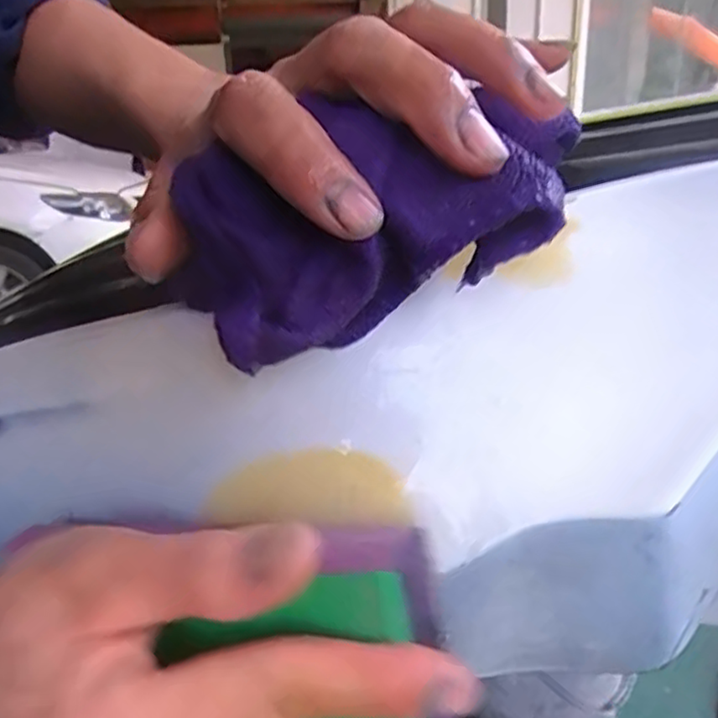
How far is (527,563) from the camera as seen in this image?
18.8 cm

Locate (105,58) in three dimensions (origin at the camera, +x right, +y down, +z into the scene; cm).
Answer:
(-12.5, -14.8, 32.4)

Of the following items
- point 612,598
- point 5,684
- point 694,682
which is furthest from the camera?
point 694,682

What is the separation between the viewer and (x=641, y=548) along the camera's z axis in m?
0.179

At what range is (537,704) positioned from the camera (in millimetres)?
1066

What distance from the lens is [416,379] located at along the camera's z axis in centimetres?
20.0

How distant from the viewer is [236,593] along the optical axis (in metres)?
0.160

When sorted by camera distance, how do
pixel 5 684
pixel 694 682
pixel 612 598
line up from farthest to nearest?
pixel 694 682
pixel 612 598
pixel 5 684

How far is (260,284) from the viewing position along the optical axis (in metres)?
0.178

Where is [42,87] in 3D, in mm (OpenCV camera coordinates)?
(-171, -147, 355)

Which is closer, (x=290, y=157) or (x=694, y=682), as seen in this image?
(x=290, y=157)

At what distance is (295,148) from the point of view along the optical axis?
6.50 inches

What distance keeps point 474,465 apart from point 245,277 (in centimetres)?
8.5

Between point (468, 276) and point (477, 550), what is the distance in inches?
3.06

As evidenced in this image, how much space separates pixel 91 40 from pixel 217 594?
0.977 ft

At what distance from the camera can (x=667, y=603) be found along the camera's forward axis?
0.602ft

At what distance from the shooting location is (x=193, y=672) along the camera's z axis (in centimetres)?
16.0

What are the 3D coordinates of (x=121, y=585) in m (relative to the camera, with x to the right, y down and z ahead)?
(-0.062, 0.059, 0.171)

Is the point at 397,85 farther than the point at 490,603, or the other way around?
the point at 490,603

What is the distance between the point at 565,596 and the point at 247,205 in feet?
0.476

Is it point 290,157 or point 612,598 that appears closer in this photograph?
point 290,157
